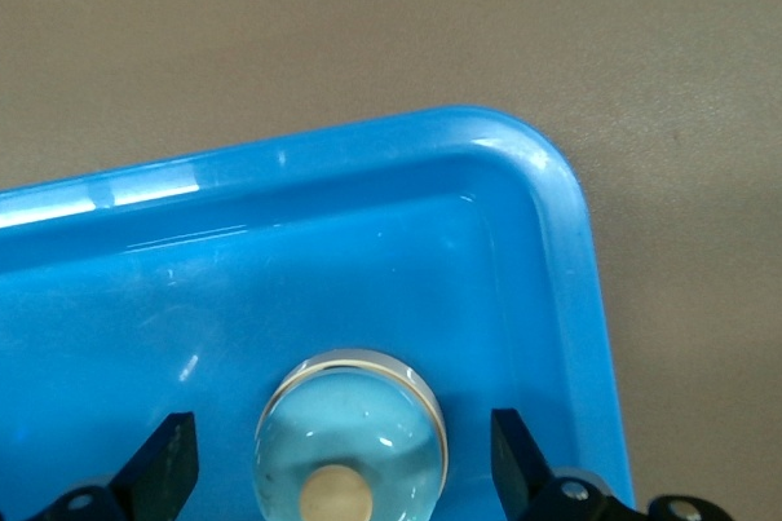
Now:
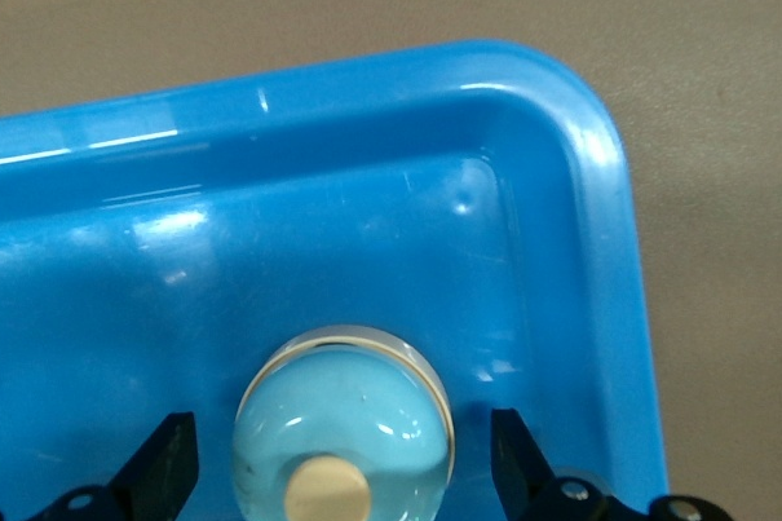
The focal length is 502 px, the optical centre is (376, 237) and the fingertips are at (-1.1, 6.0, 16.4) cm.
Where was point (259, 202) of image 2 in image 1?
[271, 243]
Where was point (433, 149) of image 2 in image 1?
[423, 194]
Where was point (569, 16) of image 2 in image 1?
[540, 71]
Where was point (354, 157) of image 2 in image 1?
[354, 202]
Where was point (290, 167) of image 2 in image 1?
[298, 212]
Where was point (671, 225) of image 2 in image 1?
[637, 254]
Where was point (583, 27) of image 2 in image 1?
[553, 82]
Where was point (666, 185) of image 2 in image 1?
[631, 219]
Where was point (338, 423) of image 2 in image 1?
[344, 436]
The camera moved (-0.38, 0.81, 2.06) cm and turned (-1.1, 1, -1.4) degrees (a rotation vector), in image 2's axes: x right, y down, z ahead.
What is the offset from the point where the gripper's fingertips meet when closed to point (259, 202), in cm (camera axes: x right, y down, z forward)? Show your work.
Match in image 1: (271, 243)
Lens distortion: small
Corrected for the turn = (271, 243) rotated by (1.1, -1, 1.4) degrees = (262, 231)
Parallax in y = 231 − 202 = 29 px
Pixels from centre = 231 − 237 = -6 px
Depth = (focal length × move down − pixels from centre × move ahead) / parallax = (502 × 0.81 − (-6) × 2.06) / 29 = (406.62 − (-12.36)) / 29 = 418.98 / 29 = 14.4 cm
Right of the camera = (x − centre x) × depth / focal length = (259 − 376) × 14.4 / 502 = -3.4 cm
Down from the camera = (y − centre y) × depth / focal length = (202 − 237) × 14.4 / 502 = -1.0 cm
From the fingertips = (right, down, depth) − fingertips = (-3.4, -1.0, 14.4) − (-1.1, 6.0, 16.4) = (-2.3, -7.0, -2.0) cm
Would closing now pinch that exact spot? no
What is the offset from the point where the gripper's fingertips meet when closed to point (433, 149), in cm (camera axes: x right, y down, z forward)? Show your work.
Match in image 1: (423, 194)
Lens distortion: small
Corrected for the turn = (423, 194) rotated by (1.1, -1, 1.4) degrees = (415, 185)
Parallax in y = 185 − 149 = 36 px
Pixels from centre = 185 − 237 = -52 px
Depth = (focal length × move down − pixels from centre × move ahead) / parallax = (502 × 0.81 − (-52) × 2.06) / 36 = (406.62 − (-107.12)) / 36 = 513.74 / 36 = 14.3 cm
Right of the camera = (x − centre x) × depth / focal length = (433 − 376) × 14.3 / 502 = 1.6 cm
Down from the camera = (y − centre y) × depth / focal length = (149 − 237) × 14.3 / 502 = -2.5 cm
From the fingertips = (right, down, depth) − fingertips = (1.6, -2.5, 14.3) − (-1.1, 6.0, 16.4) = (2.7, -8.5, -2.1) cm
Would closing now pinch that exact spot? no
